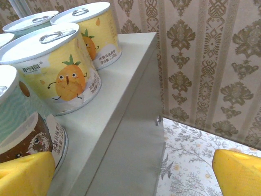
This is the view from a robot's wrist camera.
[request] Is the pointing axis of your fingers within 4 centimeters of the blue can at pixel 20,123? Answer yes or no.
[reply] No
